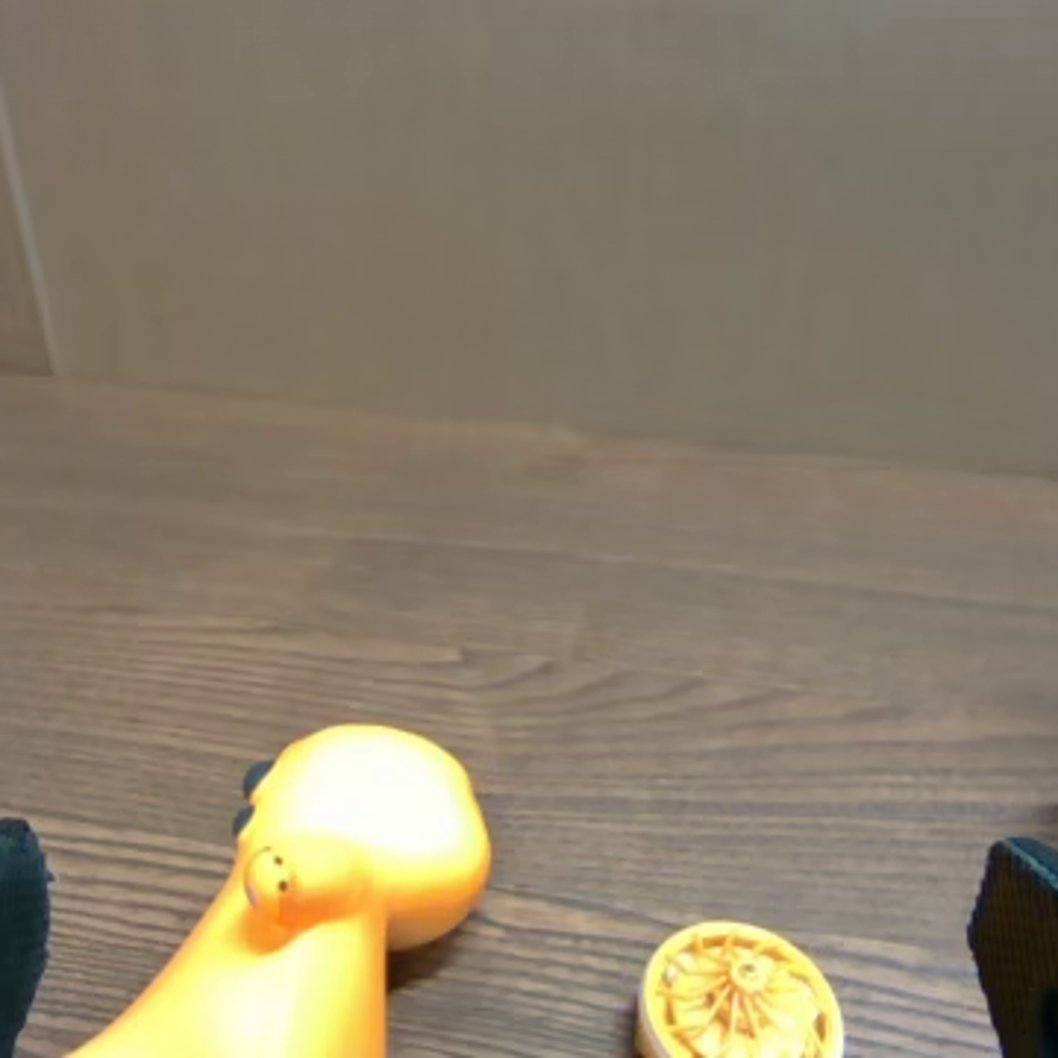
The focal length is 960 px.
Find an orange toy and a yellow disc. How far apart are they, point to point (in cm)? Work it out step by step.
Orange toy: pixel (360, 865), depth ≈ 23.2 cm
Yellow disc: pixel (733, 988), depth ≈ 25.0 cm
Gap across the image ≈ 10.3 cm
Depth gap = 25.0 − 23.2 = 1.8 cm
Distance = √(gap across the image² + depth gap²) = √(10.3² + 1.8²) = 10.5 cm
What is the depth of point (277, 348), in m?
0.626
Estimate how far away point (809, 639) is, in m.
0.429
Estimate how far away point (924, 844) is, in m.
0.325
